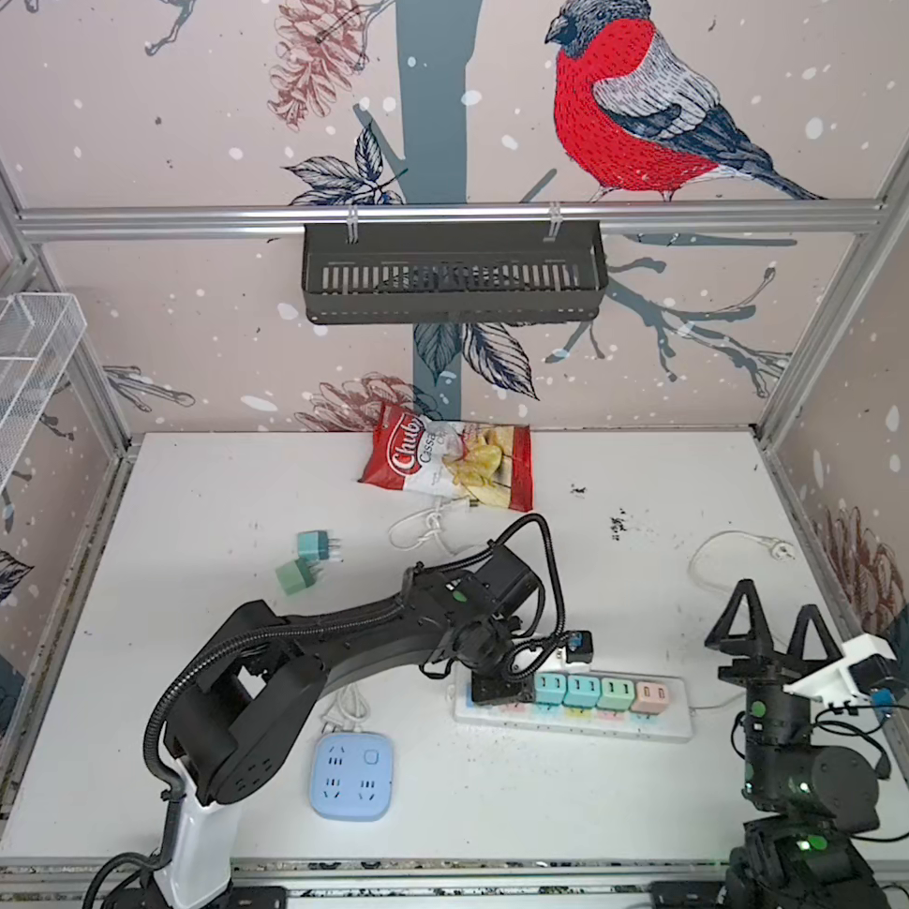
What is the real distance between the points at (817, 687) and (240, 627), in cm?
53.2
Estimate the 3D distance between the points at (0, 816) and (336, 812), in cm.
42.6
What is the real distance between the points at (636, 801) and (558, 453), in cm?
58.2
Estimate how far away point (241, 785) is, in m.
0.506
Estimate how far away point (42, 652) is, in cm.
102.5
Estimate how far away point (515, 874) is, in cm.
79.3
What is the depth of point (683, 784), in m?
0.871
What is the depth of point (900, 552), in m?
0.944
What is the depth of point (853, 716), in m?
0.618
